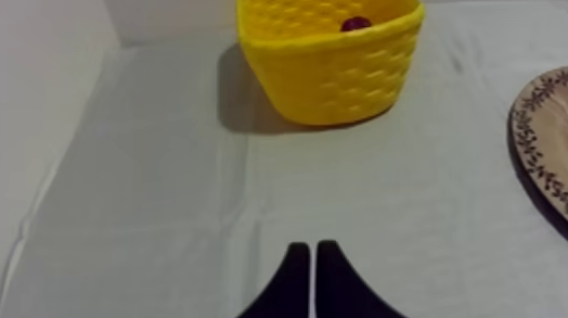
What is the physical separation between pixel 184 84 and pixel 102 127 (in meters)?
0.130

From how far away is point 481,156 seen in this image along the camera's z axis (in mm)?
381

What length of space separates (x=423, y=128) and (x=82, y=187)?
0.388 metres

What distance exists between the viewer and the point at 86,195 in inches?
17.27

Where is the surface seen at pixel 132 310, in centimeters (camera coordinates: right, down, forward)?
(-12.9, 12.7, 32.1)

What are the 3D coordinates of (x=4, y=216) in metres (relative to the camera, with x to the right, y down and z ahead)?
(-0.312, 0.061, 0.389)

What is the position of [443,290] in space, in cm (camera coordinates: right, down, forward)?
(12.0, 9.9, 28.9)

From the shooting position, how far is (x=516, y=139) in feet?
1.223

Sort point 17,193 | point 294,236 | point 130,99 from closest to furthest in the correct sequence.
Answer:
point 294,236
point 17,193
point 130,99

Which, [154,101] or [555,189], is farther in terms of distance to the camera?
[154,101]

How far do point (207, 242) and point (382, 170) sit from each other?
0.174 meters

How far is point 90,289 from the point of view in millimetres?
344

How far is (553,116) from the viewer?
0.392 metres

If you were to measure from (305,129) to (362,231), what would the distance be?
14.8cm

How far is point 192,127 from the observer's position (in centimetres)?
49.2

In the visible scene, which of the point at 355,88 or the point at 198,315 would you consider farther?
the point at 355,88

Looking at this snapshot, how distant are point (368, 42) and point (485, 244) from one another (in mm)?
205

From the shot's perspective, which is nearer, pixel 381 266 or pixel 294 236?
pixel 381 266

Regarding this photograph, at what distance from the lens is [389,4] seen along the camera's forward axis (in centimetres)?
47.2

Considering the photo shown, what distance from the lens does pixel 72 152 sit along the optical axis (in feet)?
1.662

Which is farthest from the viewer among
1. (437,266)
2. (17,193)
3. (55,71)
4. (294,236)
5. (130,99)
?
(130,99)

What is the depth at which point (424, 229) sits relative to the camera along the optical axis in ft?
1.093

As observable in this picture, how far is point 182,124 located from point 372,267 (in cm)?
29.5
